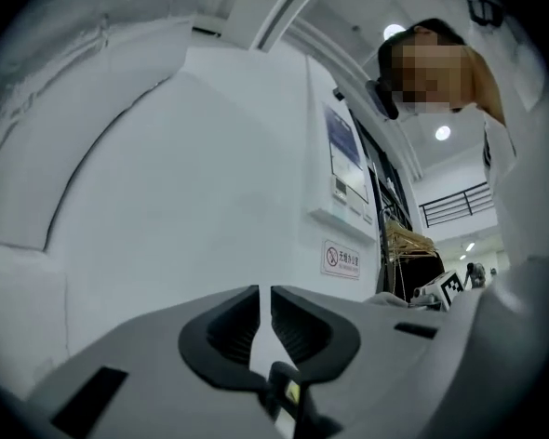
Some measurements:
pixel <344, 150> distance from viewpoint:
67.0 centimeters
pixel <195, 200> distance from viewpoint:
27.1 centimeters
pixel <170, 126> distance from viewpoint:
26.4 centimeters
pixel <247, 224> distance from viewpoint:
32.5 centimeters
pixel <346, 185> distance from viewpoint:
55.2 centimeters
pixel <323, 203> distance from viewpoint:
43.5 centimeters
